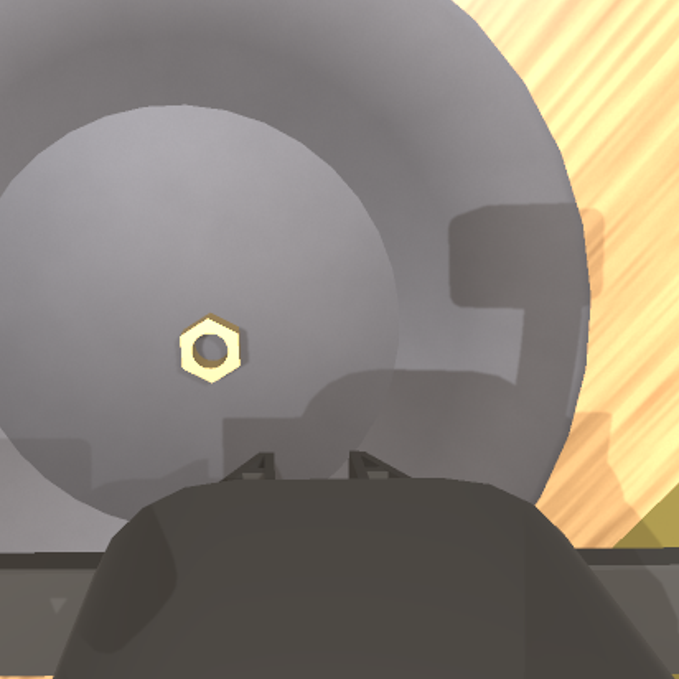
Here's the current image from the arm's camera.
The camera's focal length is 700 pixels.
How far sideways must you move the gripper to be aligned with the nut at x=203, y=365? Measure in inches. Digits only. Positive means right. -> -1.3
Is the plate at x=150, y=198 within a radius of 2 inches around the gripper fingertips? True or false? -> false
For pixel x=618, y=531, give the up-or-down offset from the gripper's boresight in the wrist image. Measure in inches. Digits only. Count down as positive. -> 2.4
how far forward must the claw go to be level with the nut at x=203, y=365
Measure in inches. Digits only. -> 2.7
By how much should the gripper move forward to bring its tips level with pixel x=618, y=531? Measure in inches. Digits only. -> 3.0
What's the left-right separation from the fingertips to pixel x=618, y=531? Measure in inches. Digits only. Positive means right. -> 4.7
